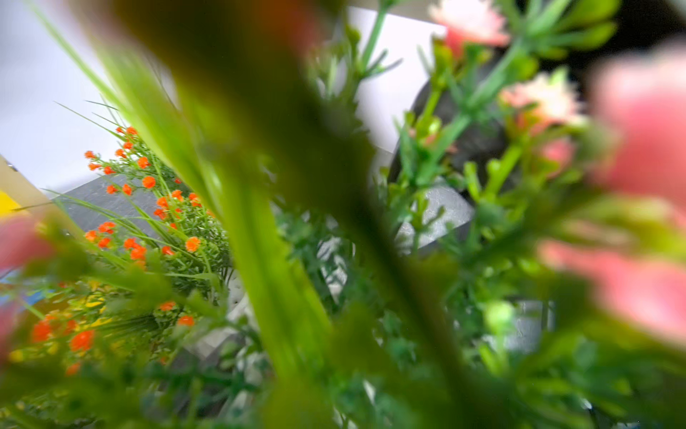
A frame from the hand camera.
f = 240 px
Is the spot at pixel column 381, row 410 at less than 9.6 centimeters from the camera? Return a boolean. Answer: true
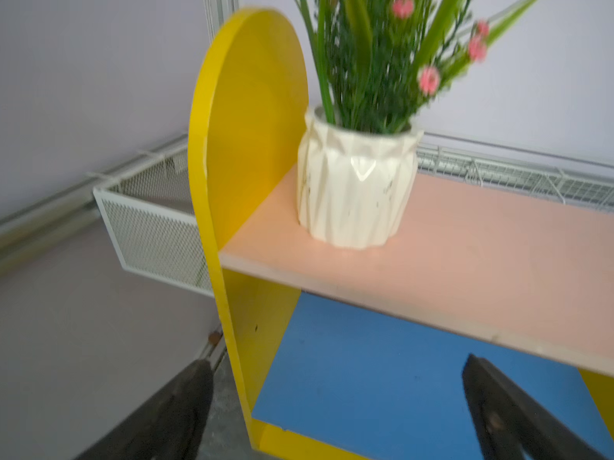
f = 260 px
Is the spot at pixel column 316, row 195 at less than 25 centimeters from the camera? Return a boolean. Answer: true
